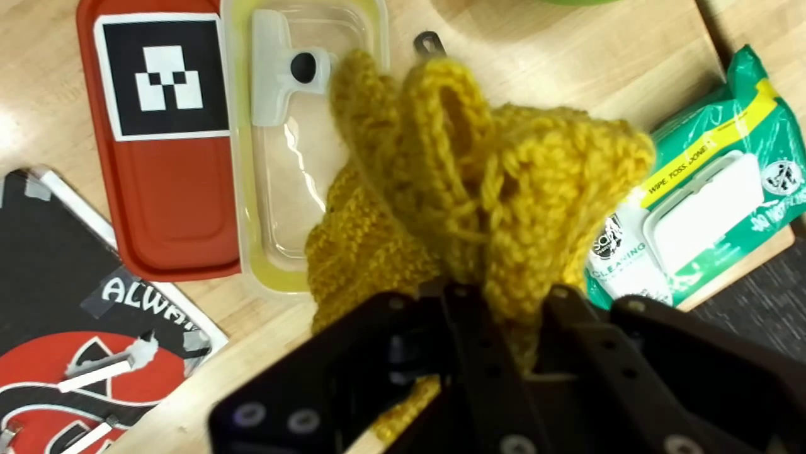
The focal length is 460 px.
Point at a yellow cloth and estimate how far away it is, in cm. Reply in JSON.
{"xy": [476, 191], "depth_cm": 13.4}
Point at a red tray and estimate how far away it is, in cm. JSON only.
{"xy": [166, 175], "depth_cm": 38.2}
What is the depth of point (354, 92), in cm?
15.3
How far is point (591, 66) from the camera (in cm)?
40.6
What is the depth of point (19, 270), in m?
0.383
